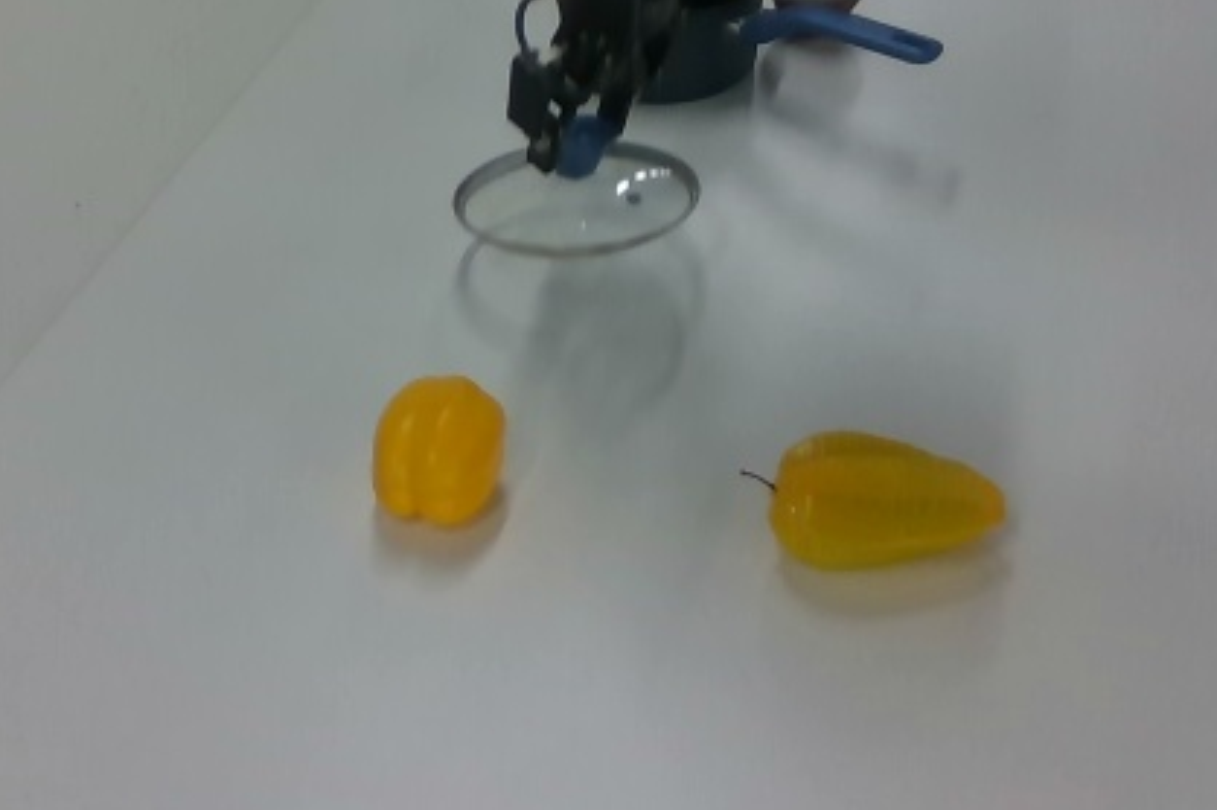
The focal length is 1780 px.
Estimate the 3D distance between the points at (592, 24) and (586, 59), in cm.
3.5
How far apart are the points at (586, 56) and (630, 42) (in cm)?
3.4
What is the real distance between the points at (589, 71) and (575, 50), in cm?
2.4
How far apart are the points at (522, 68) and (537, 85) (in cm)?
1.5
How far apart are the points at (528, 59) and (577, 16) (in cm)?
4.0
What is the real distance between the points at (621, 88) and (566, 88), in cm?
6.9
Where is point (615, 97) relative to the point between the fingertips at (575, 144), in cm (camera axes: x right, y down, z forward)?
2.7, -3.1, -0.7
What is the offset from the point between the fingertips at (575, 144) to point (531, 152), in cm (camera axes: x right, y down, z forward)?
-3.2, 0.8, -2.8
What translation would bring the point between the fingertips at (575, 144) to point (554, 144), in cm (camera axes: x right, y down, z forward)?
-1.8, 0.4, -4.2
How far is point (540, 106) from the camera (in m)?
1.113
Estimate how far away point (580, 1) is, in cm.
107.9
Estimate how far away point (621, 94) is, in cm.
119.0
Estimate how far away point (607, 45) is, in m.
1.117
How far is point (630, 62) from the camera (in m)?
1.147
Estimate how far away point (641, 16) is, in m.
1.076
